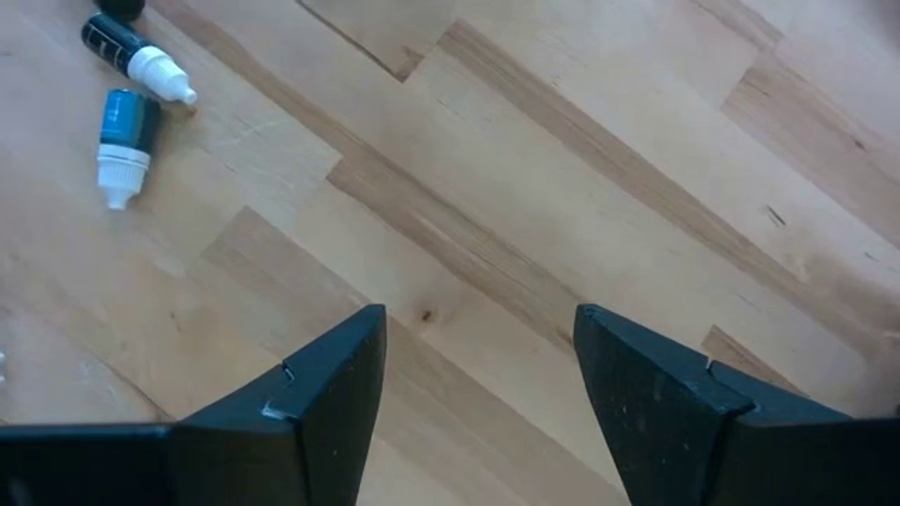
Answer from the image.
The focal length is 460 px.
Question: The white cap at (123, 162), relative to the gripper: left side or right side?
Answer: The answer is left.

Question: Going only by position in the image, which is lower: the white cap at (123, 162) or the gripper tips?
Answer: The gripper tips are lower in the image.

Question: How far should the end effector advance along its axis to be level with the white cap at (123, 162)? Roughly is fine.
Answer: Roughly 4 inches ahead of the tips.

